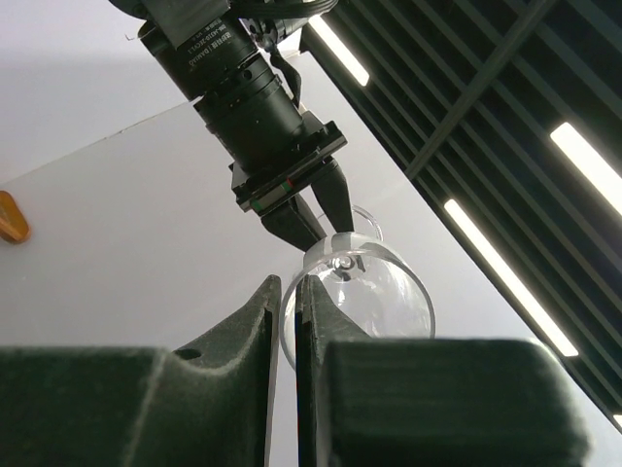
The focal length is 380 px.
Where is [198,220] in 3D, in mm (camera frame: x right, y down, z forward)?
(-212, -31, 717)

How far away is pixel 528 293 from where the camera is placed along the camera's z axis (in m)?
2.288

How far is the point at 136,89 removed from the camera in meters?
0.683

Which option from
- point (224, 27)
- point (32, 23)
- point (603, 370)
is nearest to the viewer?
point (224, 27)

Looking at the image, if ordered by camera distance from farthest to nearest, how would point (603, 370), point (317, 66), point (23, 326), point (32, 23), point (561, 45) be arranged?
point (603, 370) > point (561, 45) > point (317, 66) > point (23, 326) > point (32, 23)

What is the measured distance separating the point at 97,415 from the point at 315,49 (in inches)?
123.81

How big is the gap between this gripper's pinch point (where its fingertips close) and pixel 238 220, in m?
0.597

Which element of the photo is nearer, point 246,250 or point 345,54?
point 246,250

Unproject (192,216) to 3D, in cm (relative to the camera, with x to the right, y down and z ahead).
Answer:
(-22.3, -3.9, 71.8)

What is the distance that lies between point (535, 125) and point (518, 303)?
3.915 ft

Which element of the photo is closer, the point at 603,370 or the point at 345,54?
the point at 603,370

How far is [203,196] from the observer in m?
0.733

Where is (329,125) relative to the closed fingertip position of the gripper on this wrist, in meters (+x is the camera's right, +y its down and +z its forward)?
(0.020, -0.087, 0.091)

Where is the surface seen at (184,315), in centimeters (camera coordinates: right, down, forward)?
(-22.0, 13.6, 65.9)

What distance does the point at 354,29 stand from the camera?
239.1cm

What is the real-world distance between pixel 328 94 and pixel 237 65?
66.7 cm

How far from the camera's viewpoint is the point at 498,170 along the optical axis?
2.069 meters

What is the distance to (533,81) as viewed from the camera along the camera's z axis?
5.328 ft

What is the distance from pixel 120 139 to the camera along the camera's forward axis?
738 millimetres

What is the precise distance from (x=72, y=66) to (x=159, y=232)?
0.291 meters

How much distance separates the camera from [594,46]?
1.412 metres

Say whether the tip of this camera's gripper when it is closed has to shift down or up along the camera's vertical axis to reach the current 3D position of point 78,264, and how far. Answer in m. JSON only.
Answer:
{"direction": "down", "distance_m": 0.030}

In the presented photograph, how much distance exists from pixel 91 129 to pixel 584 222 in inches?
76.78

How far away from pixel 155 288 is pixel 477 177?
1.948m

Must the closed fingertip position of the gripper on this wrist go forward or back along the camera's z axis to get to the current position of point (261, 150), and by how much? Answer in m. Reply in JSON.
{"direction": "forward", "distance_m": 0.100}

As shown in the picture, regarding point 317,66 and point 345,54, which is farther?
point 345,54

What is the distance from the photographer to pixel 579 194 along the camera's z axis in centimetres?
172.3
